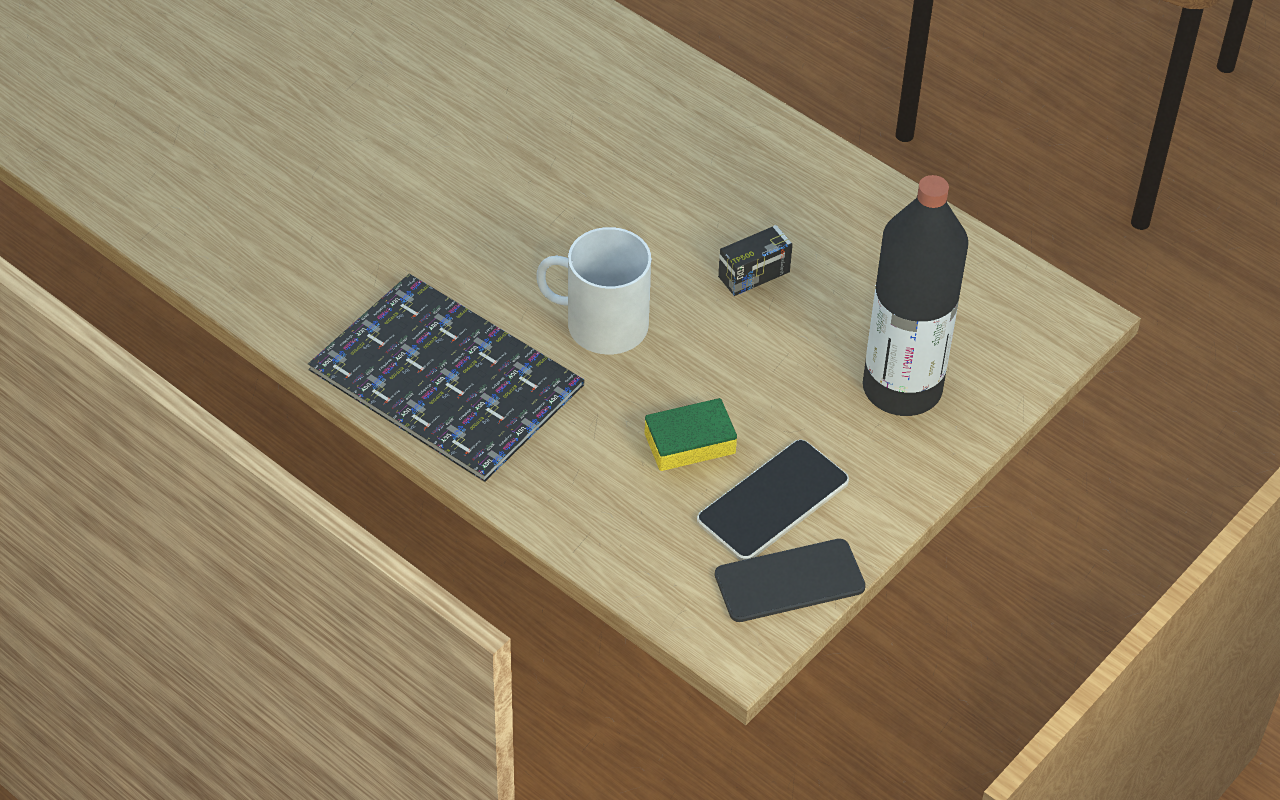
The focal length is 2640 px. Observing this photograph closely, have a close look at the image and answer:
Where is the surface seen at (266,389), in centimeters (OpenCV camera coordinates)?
(-51.7, -1.5, 365.4)

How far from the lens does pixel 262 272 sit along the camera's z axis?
2.963m

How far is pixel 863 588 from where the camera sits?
2696mm

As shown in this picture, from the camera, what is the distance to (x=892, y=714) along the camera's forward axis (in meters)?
3.339

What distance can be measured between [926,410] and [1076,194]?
117.1cm

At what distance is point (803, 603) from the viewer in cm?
268.2

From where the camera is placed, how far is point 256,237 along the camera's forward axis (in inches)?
117.98

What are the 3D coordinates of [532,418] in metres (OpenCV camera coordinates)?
(-0.115, 0.020, 2.824)

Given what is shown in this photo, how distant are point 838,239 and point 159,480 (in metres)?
1.007

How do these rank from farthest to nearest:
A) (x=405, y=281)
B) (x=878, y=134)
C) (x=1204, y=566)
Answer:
(x=878, y=134) > (x=405, y=281) > (x=1204, y=566)

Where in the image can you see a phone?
(789, 580)

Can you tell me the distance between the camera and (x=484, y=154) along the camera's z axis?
3.089 m

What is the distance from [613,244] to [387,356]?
0.275 m

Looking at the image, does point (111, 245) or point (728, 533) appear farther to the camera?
point (111, 245)

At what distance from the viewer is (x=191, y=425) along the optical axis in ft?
7.104

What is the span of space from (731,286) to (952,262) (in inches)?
13.73

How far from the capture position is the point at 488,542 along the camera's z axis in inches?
137.64

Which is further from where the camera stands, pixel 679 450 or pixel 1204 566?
pixel 679 450
